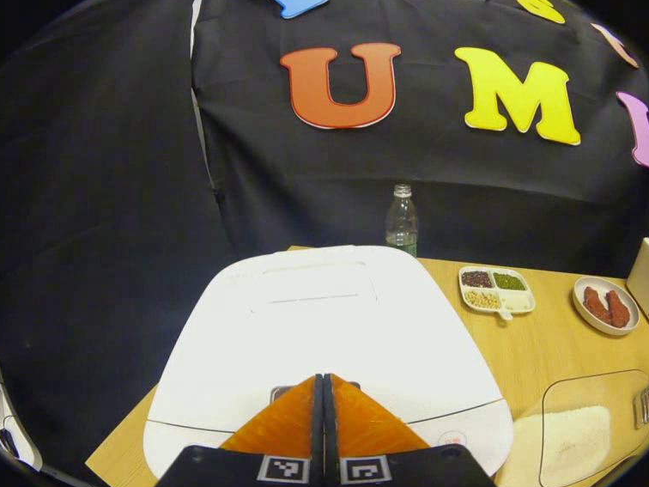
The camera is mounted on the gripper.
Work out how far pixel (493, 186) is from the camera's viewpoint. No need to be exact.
22 in
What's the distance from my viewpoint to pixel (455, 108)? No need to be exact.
20 in
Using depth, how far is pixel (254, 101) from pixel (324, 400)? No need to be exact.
30 in
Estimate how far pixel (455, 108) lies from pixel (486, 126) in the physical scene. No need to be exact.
3 in
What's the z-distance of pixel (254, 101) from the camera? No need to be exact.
25 in
